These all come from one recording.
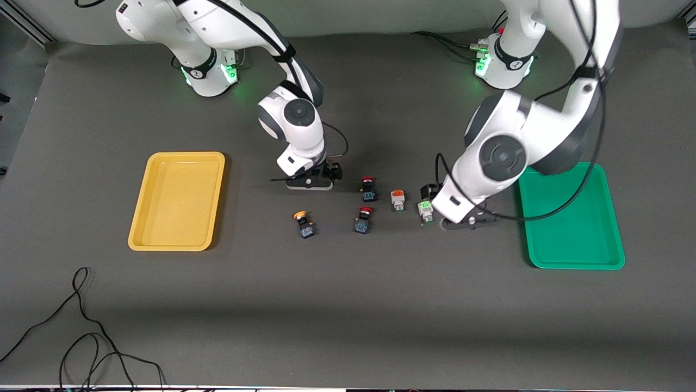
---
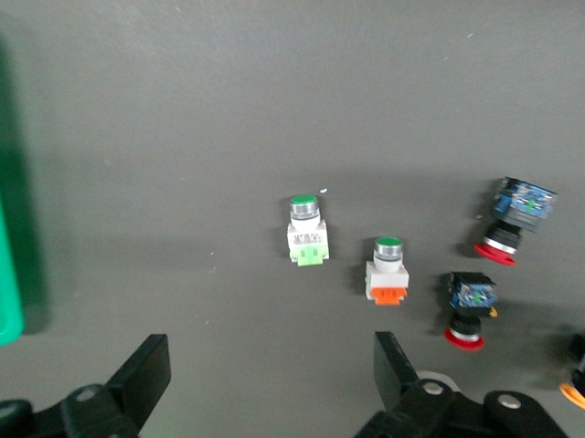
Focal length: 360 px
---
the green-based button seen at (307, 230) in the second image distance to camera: 32.6 centimeters
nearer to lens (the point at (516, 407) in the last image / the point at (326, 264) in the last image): The point at (516, 407) in the last image
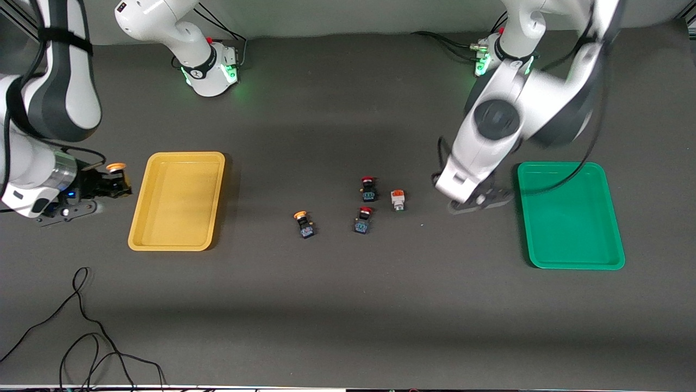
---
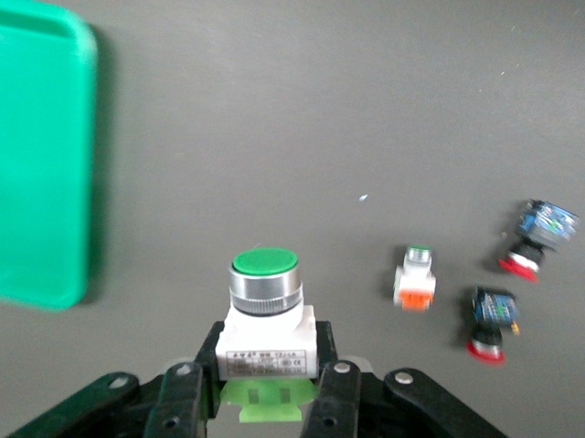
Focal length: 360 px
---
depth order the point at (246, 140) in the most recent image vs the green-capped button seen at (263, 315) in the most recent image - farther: The point at (246, 140) in the most recent image
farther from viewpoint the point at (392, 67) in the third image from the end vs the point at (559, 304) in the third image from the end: The point at (559, 304) in the third image from the end
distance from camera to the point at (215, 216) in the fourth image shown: 40.0 centimeters
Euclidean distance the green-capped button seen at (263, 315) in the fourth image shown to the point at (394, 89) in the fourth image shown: 30.0 centimeters
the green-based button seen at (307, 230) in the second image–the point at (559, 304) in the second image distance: 28.8 centimeters
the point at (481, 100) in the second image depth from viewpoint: 30.7 centimeters
